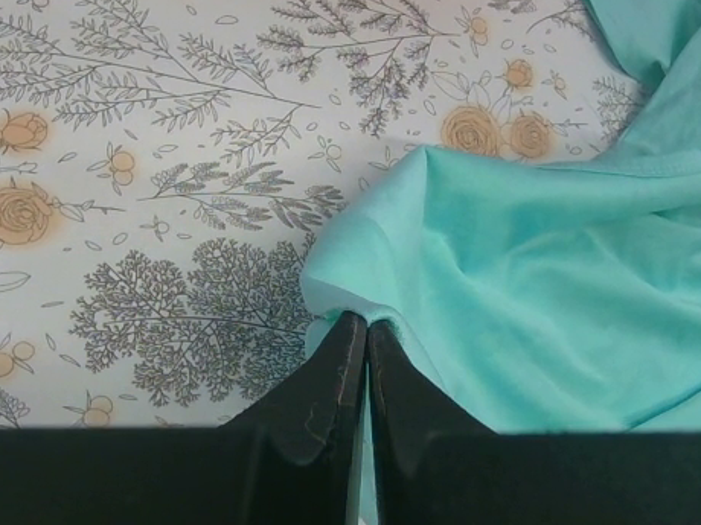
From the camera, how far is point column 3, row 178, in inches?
10.8 in
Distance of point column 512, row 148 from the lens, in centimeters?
35.4 cm
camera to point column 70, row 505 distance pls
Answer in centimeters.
3.1 cm
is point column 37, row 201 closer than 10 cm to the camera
Nope
